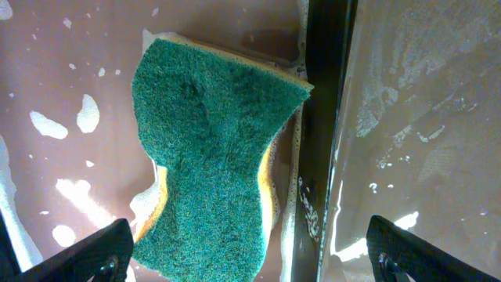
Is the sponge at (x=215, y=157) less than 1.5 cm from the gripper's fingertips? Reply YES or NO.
NO.

